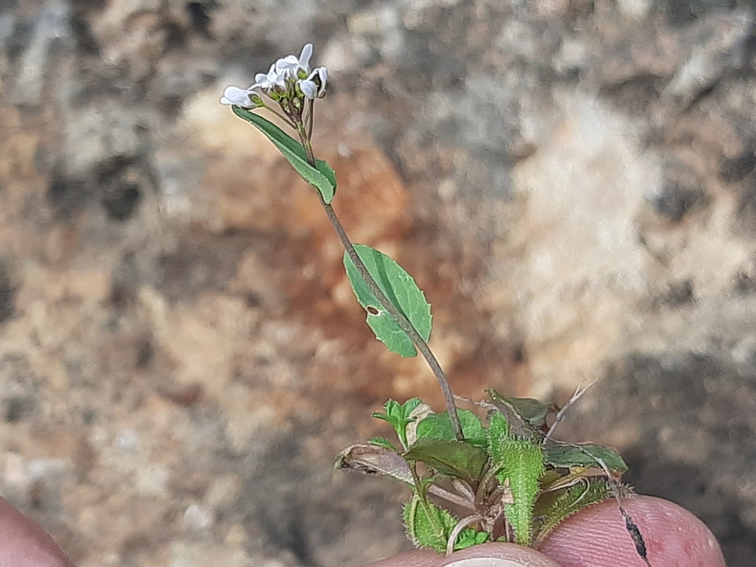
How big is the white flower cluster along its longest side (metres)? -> 0.012 m
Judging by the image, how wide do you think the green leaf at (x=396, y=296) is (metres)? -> 0.007 m
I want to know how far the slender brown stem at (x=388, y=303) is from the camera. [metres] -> 0.144 m
